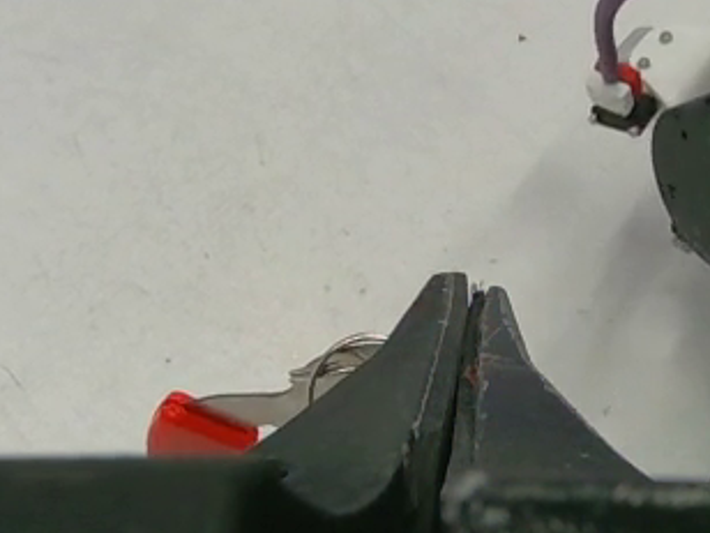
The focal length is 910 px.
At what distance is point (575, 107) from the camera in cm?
56.4

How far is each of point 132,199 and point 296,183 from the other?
87mm

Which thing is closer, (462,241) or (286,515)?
(286,515)

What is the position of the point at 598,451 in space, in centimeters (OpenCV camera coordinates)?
(2.2, 1.6, 8.0)

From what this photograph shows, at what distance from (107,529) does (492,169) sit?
1.658 ft

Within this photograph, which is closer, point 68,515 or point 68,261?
point 68,515

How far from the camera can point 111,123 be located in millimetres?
547

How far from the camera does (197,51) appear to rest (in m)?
0.591

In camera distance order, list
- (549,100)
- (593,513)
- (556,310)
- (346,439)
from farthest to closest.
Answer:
(549,100)
(556,310)
(346,439)
(593,513)

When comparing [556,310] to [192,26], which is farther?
[192,26]

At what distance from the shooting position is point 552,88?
0.576m

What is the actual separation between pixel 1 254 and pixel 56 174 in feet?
0.192

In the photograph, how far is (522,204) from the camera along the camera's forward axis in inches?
20.09

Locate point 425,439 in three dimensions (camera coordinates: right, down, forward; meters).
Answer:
(0.007, 0.016, 0.085)

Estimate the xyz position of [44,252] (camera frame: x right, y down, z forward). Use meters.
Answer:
(-0.154, -0.008, 0.486)

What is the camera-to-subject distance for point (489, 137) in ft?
1.790

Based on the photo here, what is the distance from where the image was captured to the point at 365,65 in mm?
585

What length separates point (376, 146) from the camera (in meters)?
0.538

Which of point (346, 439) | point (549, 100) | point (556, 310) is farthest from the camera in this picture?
point (549, 100)

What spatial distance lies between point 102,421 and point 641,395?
0.248 meters

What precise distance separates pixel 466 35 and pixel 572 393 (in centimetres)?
28.3

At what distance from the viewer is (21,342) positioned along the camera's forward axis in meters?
0.452

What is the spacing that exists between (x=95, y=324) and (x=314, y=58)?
0.749ft
